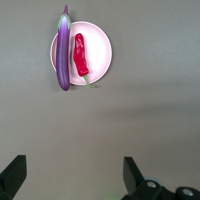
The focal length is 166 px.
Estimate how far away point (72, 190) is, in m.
0.658
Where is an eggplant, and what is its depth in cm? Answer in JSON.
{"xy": [62, 55], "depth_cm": 50.0}
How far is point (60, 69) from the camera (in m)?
0.509
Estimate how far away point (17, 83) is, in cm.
57.9
